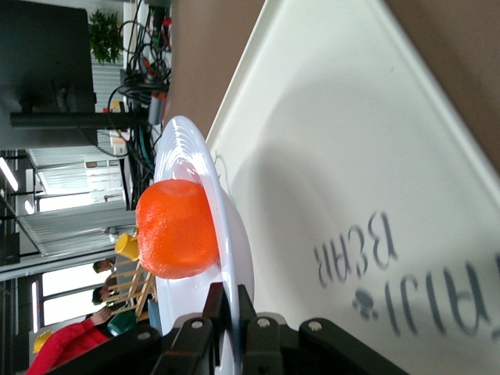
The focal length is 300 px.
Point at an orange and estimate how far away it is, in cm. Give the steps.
Pixel: (176, 230)
Opposite edges: (166, 180), (182, 278)
Size in the image = sqrt((182 - 166)^2 + (278 - 180)^2) = 99 px
True size: about 7.2 cm
Depth = focal length * true size / size in the image = 300 * 7.2 / 99 = 21.8 cm
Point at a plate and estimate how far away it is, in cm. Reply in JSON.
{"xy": [183, 158], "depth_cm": 22.7}
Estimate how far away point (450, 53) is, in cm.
13.4
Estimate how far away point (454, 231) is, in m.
0.137
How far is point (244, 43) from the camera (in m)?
0.301
